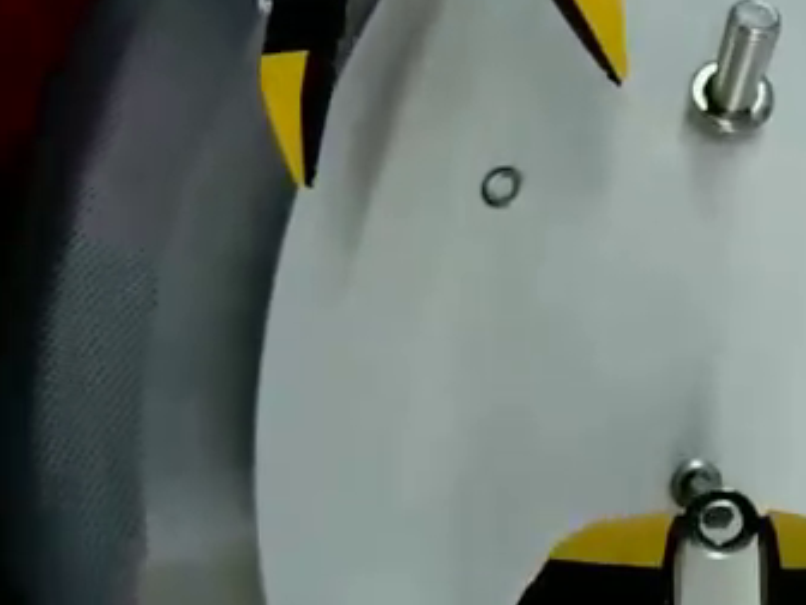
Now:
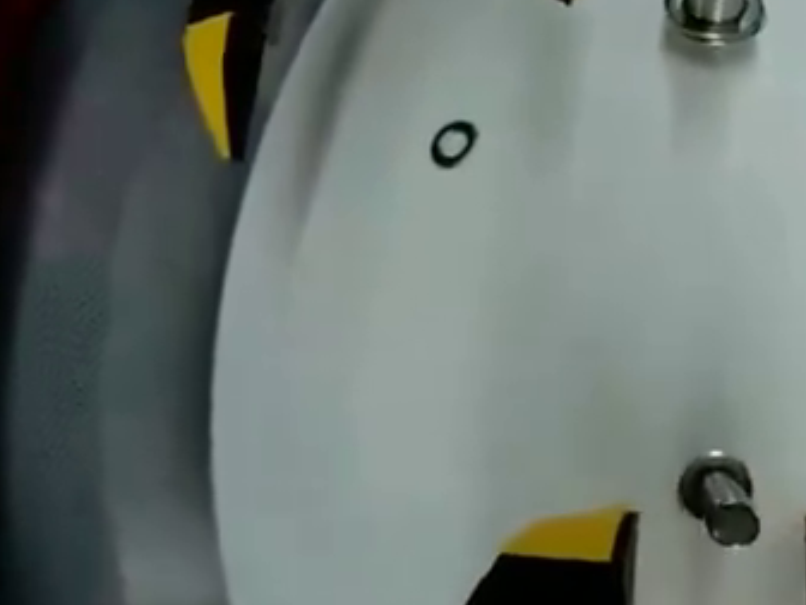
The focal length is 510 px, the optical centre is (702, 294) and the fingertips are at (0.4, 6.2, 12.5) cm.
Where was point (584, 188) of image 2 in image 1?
[610, 240]
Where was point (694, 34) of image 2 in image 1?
[714, 119]
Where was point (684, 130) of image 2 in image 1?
[701, 199]
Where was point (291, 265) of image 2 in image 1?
[343, 277]
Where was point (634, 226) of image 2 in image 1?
[652, 279]
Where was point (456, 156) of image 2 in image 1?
[503, 199]
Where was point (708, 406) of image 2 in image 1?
[699, 427]
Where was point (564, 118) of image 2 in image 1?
[601, 176]
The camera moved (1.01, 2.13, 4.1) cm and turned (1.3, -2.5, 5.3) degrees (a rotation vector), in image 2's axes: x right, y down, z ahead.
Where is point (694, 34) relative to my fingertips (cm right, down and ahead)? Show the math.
In image 1: (714, 119)
Lens distortion: too large to triangulate
Depth ≈ 16.1 cm
Right of the camera ≈ -0.3 cm
Down from the camera ≈ -9.0 cm
From the fingertips = (right, down, depth) - fingertips = (-0.3, -9.0, 16.1) - (0.4, 6.2, 12.5) = (-0.7, -15.2, 3.6) cm
Would closing now pinch that exact spot? no
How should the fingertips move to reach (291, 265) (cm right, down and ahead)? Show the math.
In image 1: (343, 277)
Lens distortion: too large to triangulate
Depth ≈ 14.9 cm
Right of the camera ≈ -15.8 cm
Down from the camera ≈ -1.1 cm
From the fingertips = (right, down, depth) - fingertips = (-15.8, -1.1, 14.9) - (0.4, 6.2, 12.5) = (-16.2, -7.3, 2.4) cm
Would closing now pinch that exact spot? no
